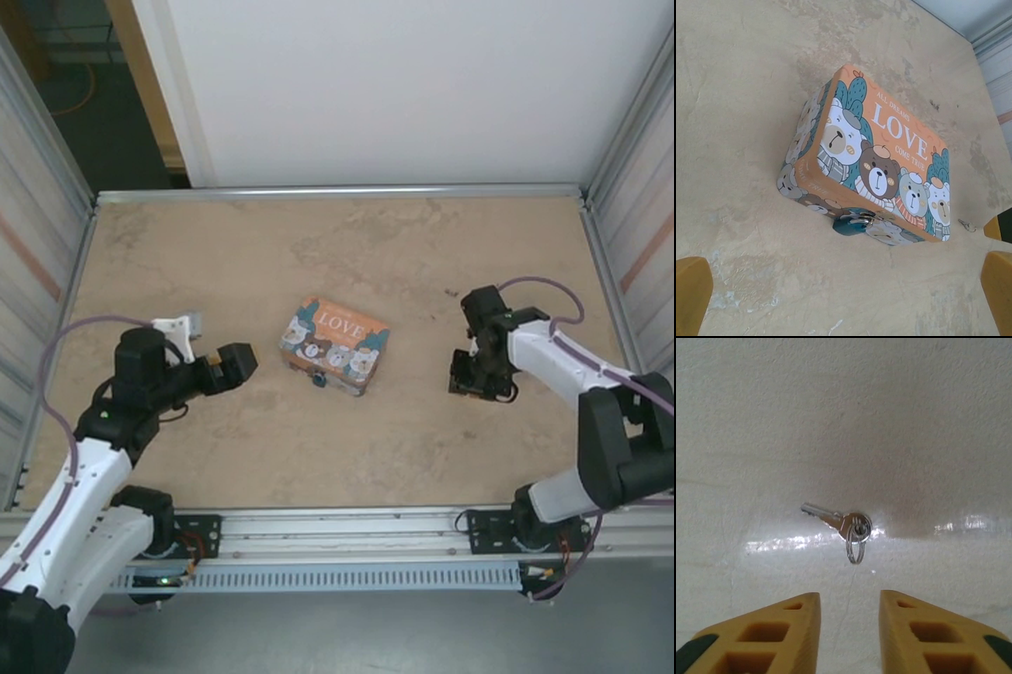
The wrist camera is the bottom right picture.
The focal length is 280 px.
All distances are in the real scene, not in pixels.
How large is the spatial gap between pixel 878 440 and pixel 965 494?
0.04 m

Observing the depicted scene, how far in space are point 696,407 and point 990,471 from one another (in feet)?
0.37

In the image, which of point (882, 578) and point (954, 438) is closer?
point (954, 438)

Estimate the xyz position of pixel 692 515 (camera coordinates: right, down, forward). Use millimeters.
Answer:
(-70, 5, 127)

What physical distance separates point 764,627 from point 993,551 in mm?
90

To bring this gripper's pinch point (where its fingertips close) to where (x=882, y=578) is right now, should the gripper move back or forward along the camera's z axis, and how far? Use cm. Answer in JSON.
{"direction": "forward", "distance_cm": 2.9}

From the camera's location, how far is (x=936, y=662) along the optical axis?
0.06 m

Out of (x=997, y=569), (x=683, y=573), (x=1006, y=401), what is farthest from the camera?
(x=683, y=573)

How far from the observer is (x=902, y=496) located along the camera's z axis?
0.348 feet

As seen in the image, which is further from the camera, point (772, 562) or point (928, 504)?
point (772, 562)

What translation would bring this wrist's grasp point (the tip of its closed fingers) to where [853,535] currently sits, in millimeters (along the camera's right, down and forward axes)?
(2, -21, 23)

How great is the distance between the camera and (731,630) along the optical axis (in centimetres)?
6.7

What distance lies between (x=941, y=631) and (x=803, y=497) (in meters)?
0.07

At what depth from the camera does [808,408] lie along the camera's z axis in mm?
99

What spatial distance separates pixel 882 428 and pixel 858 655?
0.12 m

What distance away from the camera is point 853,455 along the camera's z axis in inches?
4.05

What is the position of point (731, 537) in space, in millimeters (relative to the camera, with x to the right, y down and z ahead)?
(-52, 15, 128)

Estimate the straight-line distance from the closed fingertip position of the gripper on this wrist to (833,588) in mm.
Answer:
37

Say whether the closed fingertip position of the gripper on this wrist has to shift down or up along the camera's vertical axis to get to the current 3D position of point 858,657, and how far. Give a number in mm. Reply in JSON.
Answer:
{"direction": "down", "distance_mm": 48}

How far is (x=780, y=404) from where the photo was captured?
0.10m

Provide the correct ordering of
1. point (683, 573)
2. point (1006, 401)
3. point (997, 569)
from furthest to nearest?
point (683, 573)
point (997, 569)
point (1006, 401)

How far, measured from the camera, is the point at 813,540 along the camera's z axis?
0.12 m

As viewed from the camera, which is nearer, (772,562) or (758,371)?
(758,371)

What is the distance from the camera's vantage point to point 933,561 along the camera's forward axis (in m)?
0.12

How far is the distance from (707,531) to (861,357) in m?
0.10

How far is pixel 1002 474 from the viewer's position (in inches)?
3.80

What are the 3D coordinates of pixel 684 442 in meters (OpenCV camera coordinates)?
(-0.065, -0.026, 0.113)
